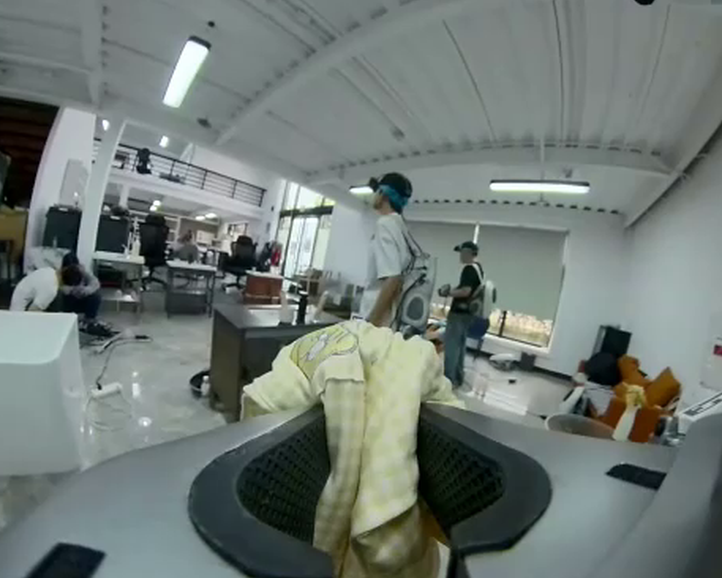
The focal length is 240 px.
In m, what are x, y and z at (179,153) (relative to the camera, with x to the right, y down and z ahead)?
(-3.472, -2.584, 3.580)

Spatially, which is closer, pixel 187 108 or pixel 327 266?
pixel 187 108

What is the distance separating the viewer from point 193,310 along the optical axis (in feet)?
10.611

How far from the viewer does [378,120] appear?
2.340 metres

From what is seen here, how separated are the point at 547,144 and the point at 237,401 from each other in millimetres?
3450

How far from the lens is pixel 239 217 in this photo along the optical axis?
439.0 centimetres

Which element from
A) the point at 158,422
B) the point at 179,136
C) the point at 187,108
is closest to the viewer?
the point at 158,422

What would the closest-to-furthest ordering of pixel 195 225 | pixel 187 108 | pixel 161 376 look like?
pixel 161 376 → pixel 187 108 → pixel 195 225

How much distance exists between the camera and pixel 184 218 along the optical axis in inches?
159.20

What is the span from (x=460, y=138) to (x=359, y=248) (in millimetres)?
3272

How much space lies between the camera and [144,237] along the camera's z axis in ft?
9.333

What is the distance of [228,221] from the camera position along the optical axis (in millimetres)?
4390

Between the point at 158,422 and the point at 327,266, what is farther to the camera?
the point at 327,266

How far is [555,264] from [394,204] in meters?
3.837

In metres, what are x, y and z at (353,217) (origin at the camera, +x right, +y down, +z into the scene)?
(-0.174, -1.585, 5.141)

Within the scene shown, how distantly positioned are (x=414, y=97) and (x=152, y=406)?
127.35 inches

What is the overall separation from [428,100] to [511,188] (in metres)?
1.419

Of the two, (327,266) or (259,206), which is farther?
(327,266)

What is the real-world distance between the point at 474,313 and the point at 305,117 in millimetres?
2992

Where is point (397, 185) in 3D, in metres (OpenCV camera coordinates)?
(0.196, -0.562, 1.230)

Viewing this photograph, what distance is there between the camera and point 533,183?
2229 mm

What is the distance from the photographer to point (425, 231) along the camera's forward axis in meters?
4.852

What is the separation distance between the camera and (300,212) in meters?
4.782
